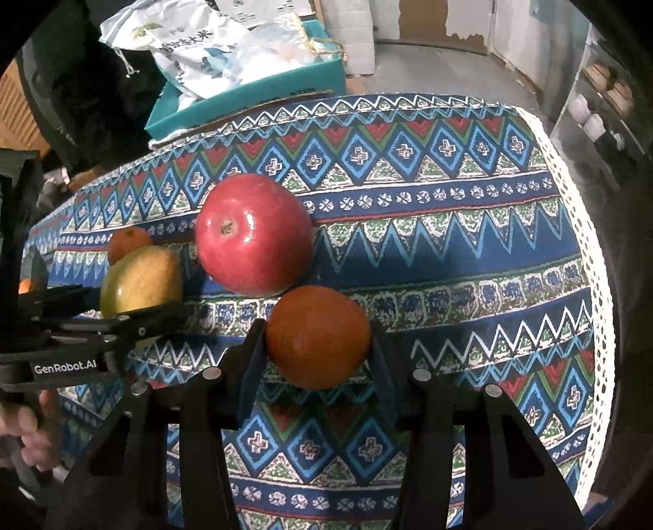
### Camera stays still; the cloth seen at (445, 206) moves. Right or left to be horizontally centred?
left

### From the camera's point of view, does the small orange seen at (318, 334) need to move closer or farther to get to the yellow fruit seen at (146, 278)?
farther

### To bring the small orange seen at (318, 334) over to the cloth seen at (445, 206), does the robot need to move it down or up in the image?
up

